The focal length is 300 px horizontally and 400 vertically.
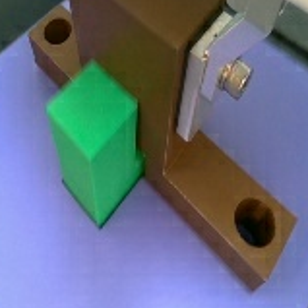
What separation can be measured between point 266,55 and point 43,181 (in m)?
0.173

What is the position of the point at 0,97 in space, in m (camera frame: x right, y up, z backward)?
(-0.106, 0.029, -0.198)

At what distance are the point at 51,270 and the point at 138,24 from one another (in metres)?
0.106

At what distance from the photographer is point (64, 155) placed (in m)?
0.146

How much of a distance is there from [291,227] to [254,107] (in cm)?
7.5

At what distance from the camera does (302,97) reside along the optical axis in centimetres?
21.7

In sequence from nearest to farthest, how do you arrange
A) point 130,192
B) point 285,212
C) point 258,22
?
point 258,22 < point 285,212 < point 130,192

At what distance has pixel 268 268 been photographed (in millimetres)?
146

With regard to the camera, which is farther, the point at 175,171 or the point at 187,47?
the point at 175,171

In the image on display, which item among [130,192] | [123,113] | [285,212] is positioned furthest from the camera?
[130,192]

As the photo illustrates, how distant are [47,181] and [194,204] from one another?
0.283 feet

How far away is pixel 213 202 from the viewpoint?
15.7 cm

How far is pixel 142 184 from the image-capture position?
0.181 meters

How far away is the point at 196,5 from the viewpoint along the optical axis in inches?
4.22

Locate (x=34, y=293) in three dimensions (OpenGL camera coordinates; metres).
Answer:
(-0.061, -0.053, -0.150)

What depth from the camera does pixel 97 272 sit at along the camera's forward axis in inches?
6.22

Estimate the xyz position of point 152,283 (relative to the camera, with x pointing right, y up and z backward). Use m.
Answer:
(-0.001, -0.050, -0.159)

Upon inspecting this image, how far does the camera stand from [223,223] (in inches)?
6.01

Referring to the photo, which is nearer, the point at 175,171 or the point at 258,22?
the point at 258,22

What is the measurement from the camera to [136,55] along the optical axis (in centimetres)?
11.7

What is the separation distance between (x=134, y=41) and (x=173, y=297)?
98 mm

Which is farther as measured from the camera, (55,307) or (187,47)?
(55,307)

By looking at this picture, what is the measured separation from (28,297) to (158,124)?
9.3cm
